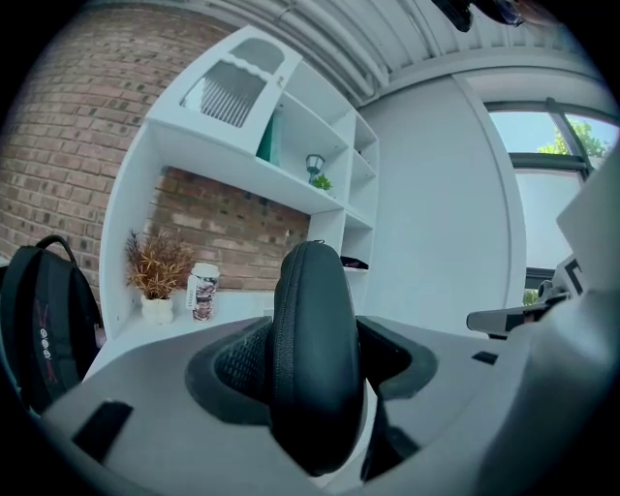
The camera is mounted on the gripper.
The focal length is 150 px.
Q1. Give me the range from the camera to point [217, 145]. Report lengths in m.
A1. around 0.283 meters

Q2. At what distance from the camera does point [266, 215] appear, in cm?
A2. around 69.2 centimeters

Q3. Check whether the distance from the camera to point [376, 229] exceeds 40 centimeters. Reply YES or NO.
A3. YES

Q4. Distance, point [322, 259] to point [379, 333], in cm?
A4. around 6.5 centimeters

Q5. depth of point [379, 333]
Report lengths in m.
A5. around 0.075 meters

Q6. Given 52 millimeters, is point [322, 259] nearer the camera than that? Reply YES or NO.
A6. NO

